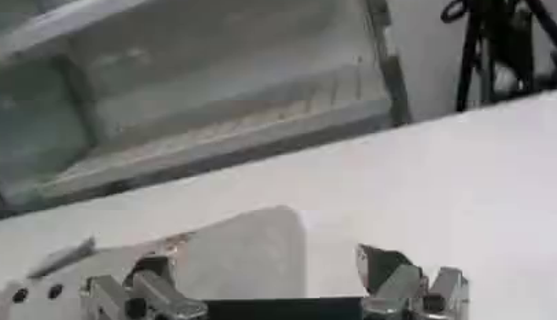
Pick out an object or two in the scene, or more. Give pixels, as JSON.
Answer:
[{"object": "shirt", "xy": [228, 253]}]

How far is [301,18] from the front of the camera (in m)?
1.252

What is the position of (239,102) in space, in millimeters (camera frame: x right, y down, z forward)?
(-114, -165, 1303)

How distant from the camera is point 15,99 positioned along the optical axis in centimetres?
117.1

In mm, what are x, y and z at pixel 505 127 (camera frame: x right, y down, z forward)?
(231, -33, 472)

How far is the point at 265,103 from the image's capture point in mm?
1201

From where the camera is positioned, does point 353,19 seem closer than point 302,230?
No

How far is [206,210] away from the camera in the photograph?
0.510 metres

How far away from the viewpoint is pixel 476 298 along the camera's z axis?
264mm

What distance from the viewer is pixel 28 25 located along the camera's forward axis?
3.313 ft

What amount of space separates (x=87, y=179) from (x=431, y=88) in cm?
100.8

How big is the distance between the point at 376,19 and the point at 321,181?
0.433 meters

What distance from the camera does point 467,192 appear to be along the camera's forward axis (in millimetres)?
374

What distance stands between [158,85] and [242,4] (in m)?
0.361

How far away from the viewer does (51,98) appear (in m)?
1.313

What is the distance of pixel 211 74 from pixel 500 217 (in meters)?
1.123

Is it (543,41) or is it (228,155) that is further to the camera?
(228,155)
